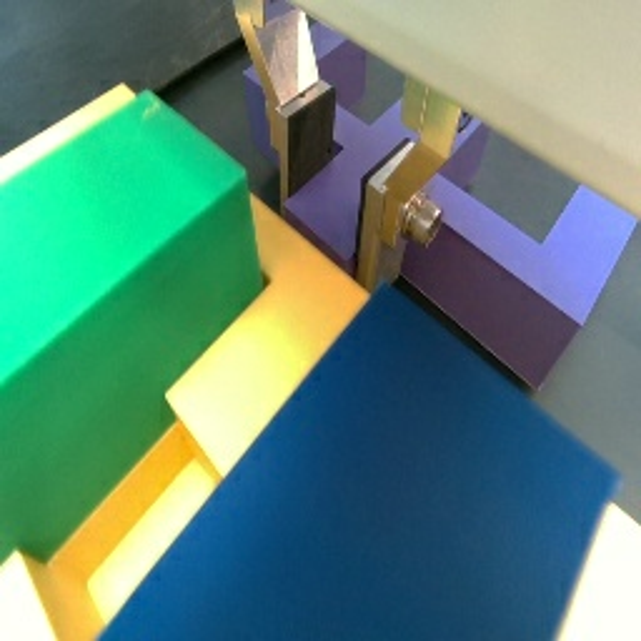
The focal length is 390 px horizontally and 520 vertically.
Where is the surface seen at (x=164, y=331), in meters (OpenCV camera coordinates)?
(-0.030, 0.001, 0.079)

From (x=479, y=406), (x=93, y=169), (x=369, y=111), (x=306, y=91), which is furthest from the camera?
(x=369, y=111)

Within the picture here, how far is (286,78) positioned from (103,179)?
0.089 metres

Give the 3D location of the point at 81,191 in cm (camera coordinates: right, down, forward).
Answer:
(-4.6, -2.0, 7.7)

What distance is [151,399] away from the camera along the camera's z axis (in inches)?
3.34

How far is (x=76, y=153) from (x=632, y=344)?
0.629 feet

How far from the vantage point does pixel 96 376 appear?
71 mm

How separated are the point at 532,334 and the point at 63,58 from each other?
25.1 cm

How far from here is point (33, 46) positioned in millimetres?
201

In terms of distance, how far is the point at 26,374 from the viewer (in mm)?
60

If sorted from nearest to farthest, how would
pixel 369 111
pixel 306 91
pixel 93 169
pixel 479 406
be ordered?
pixel 479 406 → pixel 93 169 → pixel 306 91 → pixel 369 111

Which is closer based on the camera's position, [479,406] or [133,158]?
[479,406]

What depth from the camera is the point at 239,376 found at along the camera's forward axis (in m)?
0.088

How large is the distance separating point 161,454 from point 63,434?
0.028m

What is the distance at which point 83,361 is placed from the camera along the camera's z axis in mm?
67

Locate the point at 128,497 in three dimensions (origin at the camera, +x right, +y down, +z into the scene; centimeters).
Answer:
(-4.4, 3.1, 9.3)

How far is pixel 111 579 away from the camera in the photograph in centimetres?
9.4

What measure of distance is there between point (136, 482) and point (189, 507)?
16 mm

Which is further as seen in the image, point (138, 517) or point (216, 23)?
point (216, 23)

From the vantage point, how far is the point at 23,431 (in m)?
0.064

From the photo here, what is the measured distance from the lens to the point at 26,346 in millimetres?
61

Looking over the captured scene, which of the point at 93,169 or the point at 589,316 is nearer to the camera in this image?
the point at 93,169
